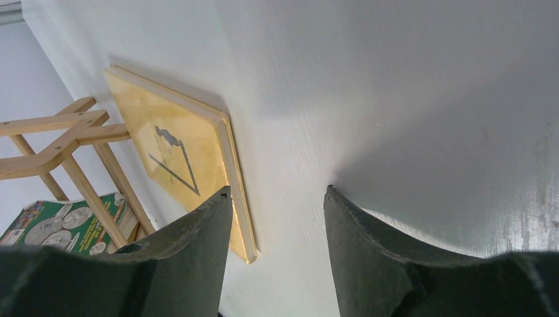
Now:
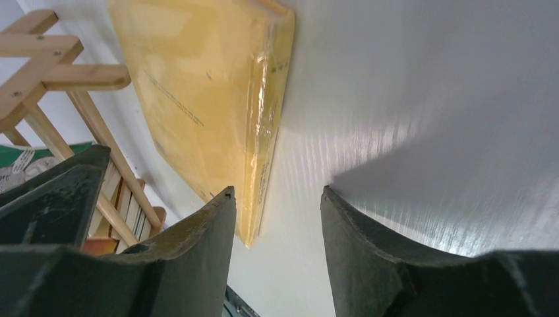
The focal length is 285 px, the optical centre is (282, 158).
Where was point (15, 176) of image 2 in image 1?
[55, 224]
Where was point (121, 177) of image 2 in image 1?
[138, 222]
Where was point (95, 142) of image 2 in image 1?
[118, 192]
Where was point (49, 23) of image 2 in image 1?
[89, 105]
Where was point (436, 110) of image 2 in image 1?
[255, 84]
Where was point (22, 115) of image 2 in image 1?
[60, 160]
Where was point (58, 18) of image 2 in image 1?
[96, 101]
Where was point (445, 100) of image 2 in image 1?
[255, 77]
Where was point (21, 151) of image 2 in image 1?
[62, 205]
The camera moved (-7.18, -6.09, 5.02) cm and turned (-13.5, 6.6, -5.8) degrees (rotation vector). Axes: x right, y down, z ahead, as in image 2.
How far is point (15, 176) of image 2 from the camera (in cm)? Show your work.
Same point in image 1: (55, 224)
Lens distortion: small
Without the rotation = (55, 224) rotated by (13.5, -6.6, 5.8) degrees = (-2, 132)
Parallax in y = 132 - 176 = -44 px
Pixels from centre = 132 - 158 = -26 px
Depth = (focal length * move down - pixels from centre * move ahead) / parallax = (285 * (-6.09) - (-26) * 5.02) / (-44) = (-1735.65 - (-130.52)) / (-44) = -1605.13 / (-44) = 36.5 cm
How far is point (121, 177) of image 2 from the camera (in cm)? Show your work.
Same point in image 1: (138, 222)
Lens distortion: small
Without the rotation = (138, 222) rotated by (13.5, -6.6, 5.8) degrees = (95, 139)
Parallax in y = 139 - 177 = -38 px
Pixels from centre = 139 - 158 = -19 px
Depth = (focal length * move down - pixels from centre * move ahead) / parallax = (285 * (-6.09) - (-19) * 5.02) / (-38) = (-1735.65 - (-95.38)) / (-38) = -1640.27 / (-38) = 43.2 cm
